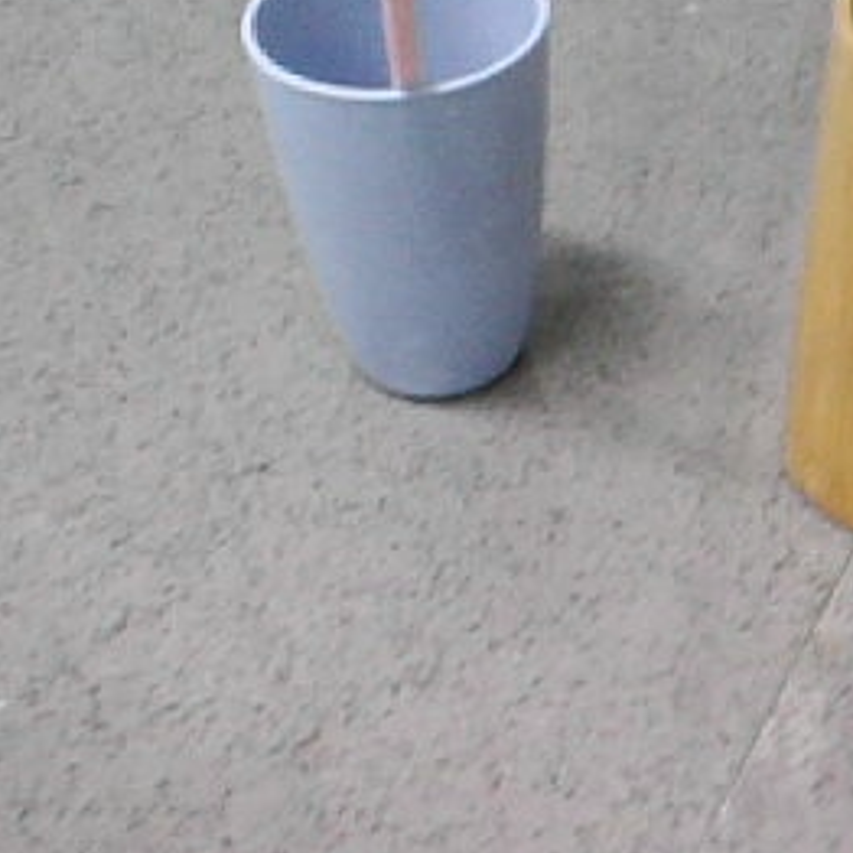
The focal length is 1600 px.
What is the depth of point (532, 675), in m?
0.412
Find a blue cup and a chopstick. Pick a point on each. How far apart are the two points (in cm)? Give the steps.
Blue cup: at (402, 164), depth ≈ 40.4 cm
Chopstick: at (398, 4), depth ≈ 38.7 cm
Gap across the image ≈ 3.3 cm
Depth gap = 40.4 - 38.7 = 1.7 cm
Distance = √(gap across the image² + depth gap²) = √(3.3² + 1.7²) = 3.7 cm
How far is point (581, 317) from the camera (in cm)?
50.6
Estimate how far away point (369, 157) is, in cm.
40.4
